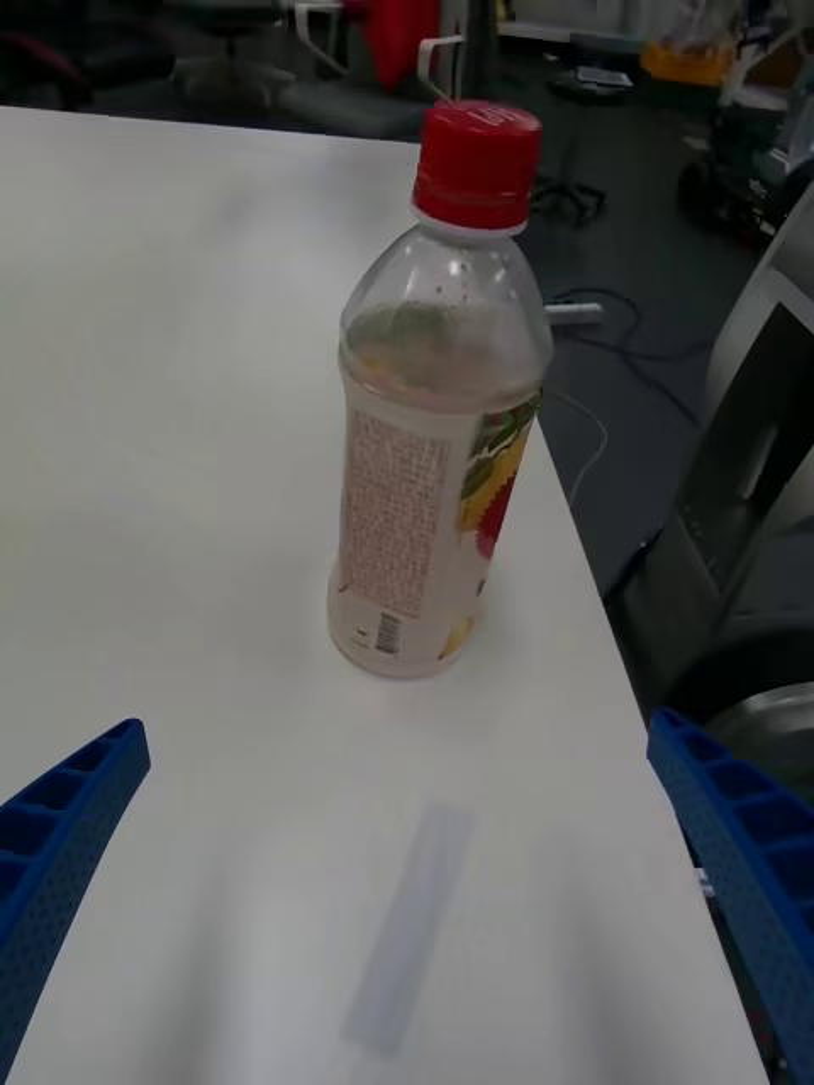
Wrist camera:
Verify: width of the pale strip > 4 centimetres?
No.

